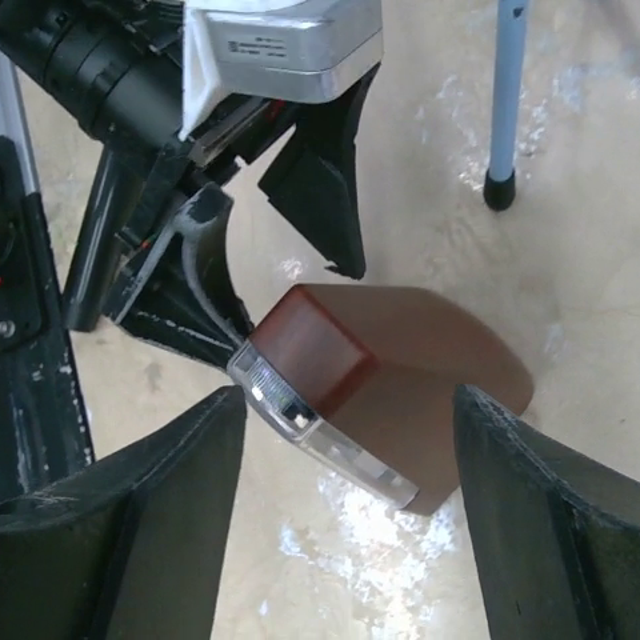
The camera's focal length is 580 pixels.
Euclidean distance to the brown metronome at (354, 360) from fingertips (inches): 1.2
